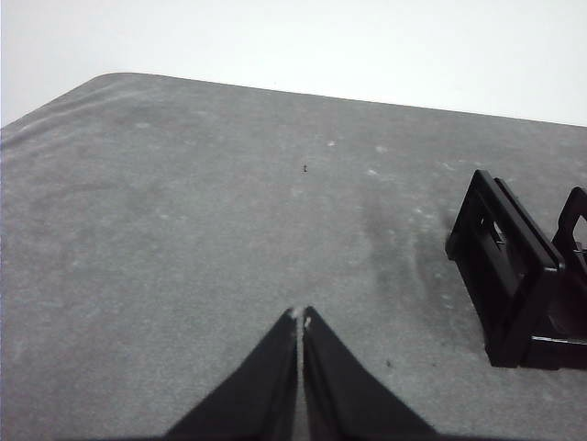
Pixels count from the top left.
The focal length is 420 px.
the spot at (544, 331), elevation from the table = 26 millimeters.
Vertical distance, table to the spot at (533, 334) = 27 millimeters.
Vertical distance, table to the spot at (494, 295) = 26 millimeters.
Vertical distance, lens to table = 208 millimeters.
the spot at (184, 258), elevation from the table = 0 millimeters.
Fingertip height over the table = 116 millimeters.
